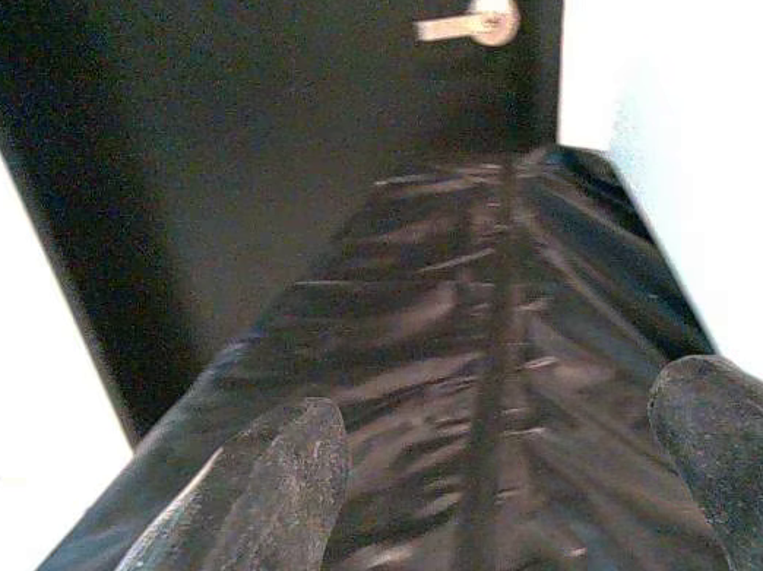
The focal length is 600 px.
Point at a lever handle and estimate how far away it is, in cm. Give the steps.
Position in the image: (469, 21)
Opposite edges: (429, 19), (519, 19)
Size in the image = 519 - 429 = 90 px
True size: about 12.3 cm
Depth = focal length * true size / size in the image = 600 * 12.3 / 90 = 82.0 cm
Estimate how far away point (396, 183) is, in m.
0.602
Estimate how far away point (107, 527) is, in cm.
22.3
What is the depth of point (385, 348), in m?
0.337
